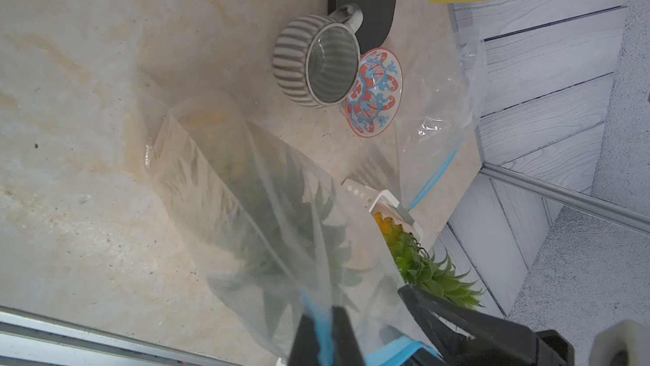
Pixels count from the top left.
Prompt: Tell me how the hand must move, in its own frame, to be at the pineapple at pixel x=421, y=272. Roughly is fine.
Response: Measured from the fingertips in the gripper's own frame, the pineapple at pixel x=421, y=272 lies 0.17 m to the right, 0.28 m down and 0.27 m forward.

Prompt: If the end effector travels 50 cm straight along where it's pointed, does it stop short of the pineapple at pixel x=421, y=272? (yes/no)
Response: no

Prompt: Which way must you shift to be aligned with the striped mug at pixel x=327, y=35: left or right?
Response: Right for the striped mug at pixel x=327, y=35.

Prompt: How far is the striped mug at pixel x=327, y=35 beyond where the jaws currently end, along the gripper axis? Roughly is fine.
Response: Around 0.29 m to go.

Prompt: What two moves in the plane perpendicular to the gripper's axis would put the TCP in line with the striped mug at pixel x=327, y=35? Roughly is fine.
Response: You'd move 0.01 m to the right and 0.04 m up.

